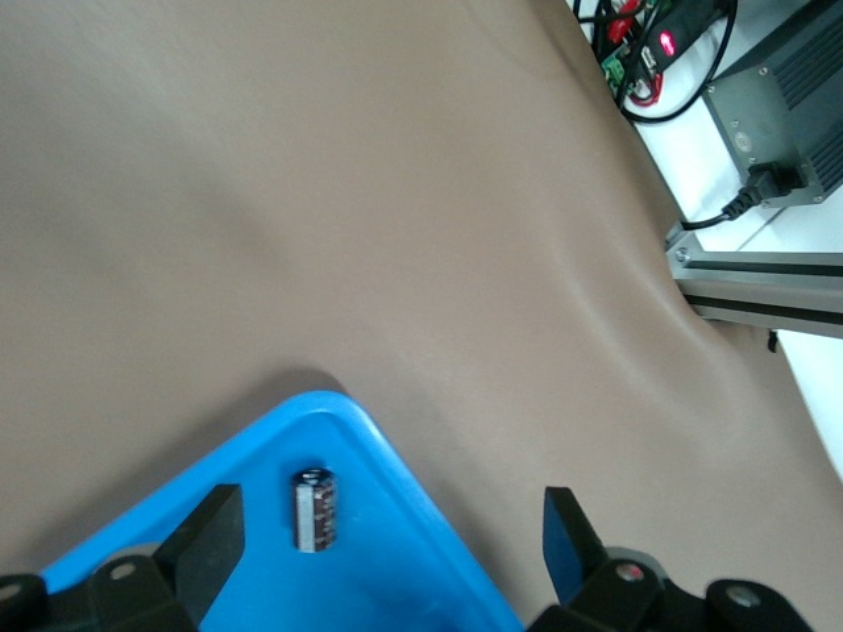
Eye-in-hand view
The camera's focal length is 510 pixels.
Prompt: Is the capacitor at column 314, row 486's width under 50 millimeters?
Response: Yep

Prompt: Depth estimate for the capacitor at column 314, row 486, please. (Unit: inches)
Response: About 13.4 inches

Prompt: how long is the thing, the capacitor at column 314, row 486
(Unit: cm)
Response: About 5.7 centimeters

